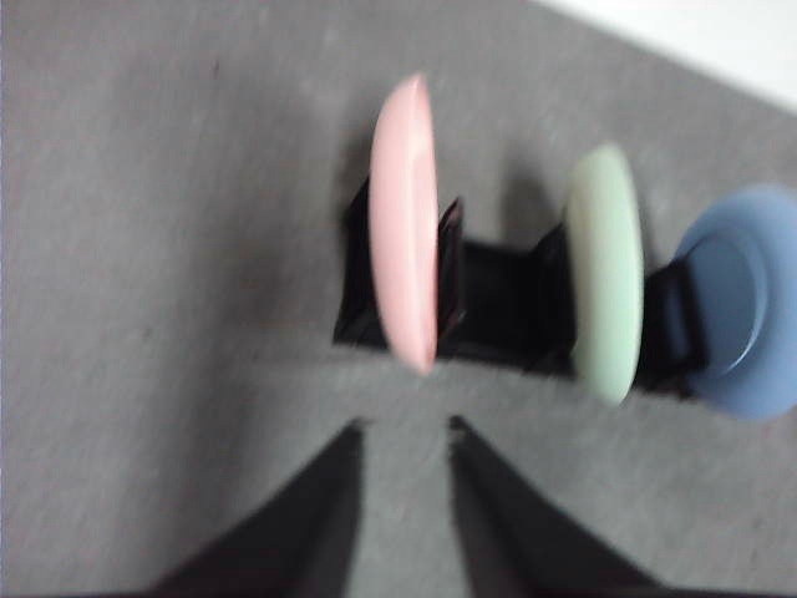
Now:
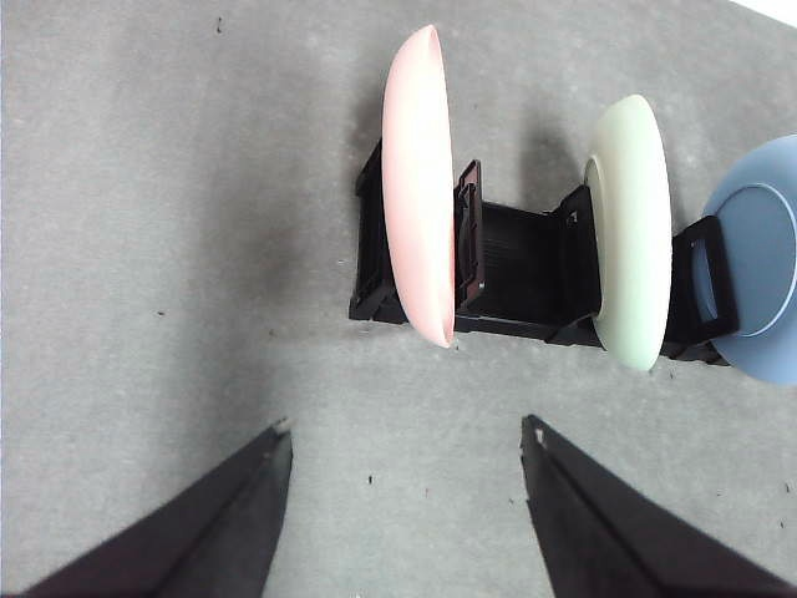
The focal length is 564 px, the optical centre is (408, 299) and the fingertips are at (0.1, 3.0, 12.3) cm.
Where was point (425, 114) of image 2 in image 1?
[411, 156]
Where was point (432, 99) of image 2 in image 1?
[419, 143]
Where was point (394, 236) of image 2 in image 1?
[378, 267]
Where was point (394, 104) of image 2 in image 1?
[381, 146]
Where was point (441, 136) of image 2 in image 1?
[426, 177]
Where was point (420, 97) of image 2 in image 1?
[407, 141]
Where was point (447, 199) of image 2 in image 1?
[431, 236]
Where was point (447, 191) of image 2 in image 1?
[431, 228]
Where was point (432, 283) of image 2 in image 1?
[414, 313]
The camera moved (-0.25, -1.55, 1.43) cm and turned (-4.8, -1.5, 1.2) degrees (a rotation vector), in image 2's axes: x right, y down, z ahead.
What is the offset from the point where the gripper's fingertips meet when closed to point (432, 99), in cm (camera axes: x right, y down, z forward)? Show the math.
In image 1: (419, 143)
Lens distortion: small
With the camera's turn undone = (419, 143) rotated by (4.8, 1.5, -1.2) degrees = (430, 90)
Shift in y = 90 - 99 = -9 px, too small to triangulate
Depth by eye ≈ 29.6 cm
Right of the camera = (x - centre x) · depth / focal length = (432 - 408) · 29.6 / 564 = 1.3 cm
Down from the camera = (y - centre y) · depth / focal length = (99 - 299) · 29.6 / 564 = -10.5 cm
Offset = (right, down, depth) - fingertips = (1.3, -10.5, 29.6) - (0.1, 3.0, 12.3) = (1.2, -13.5, 17.3) cm
Between the fingers? no
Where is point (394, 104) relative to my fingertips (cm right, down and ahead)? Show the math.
In image 1: (381, 146)
Lens distortion: small
With the camera's turn undone = (381, 146) rotated by (4.8, 1.5, -1.2) degrees = (391, 95)
Shift in y = 95 - 104 = -9 px, too small to triangulate
Depth by eye ≈ 29.5 cm
Right of the camera = (x - centre x) · depth / focal length = (394 - 408) · 29.5 / 564 = -0.7 cm
Down from the camera = (y - centre y) · depth / focal length = (104 - 299) · 29.5 / 564 = -10.2 cm
Offset = (right, down, depth) - fingertips = (-0.7, -10.2, 29.5) - (0.1, 3.0, 12.3) = (-0.8, -13.2, 17.2) cm
Between the fingers? no
